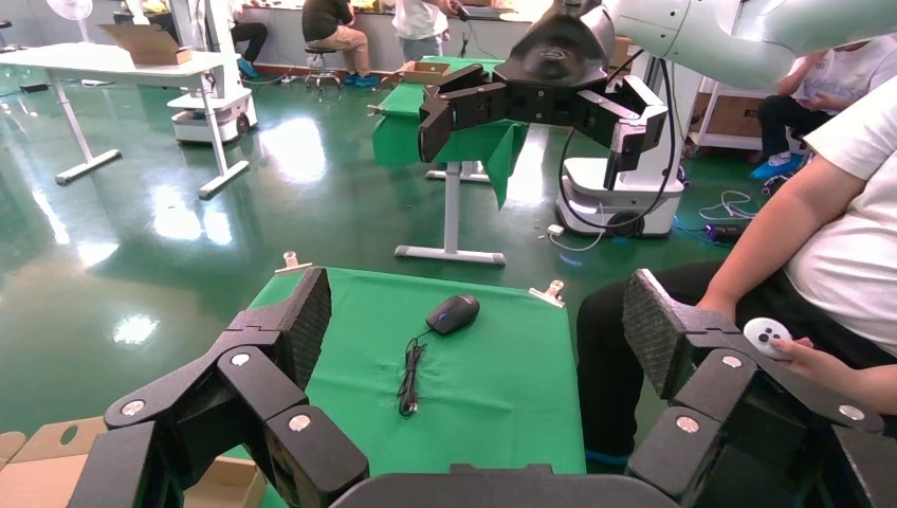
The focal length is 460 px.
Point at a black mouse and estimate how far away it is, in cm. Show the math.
Position in the image: (456, 312)
Edge pixels: (433, 328), (476, 299)
Size in pixels = sqrt((476 - 433)^2 + (328 - 299)^2) = 52 px
Actual size: about 9.7 cm
Depth = focal length * actual size / size in pixels = 460 * 9.7 / 52 = 85.8 cm
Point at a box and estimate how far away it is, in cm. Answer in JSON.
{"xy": [41, 463], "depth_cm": 56.2}
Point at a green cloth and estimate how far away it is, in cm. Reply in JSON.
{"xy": [397, 129], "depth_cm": 172.9}
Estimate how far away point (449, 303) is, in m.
0.826
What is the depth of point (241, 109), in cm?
361.2
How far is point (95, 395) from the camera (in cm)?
156.7
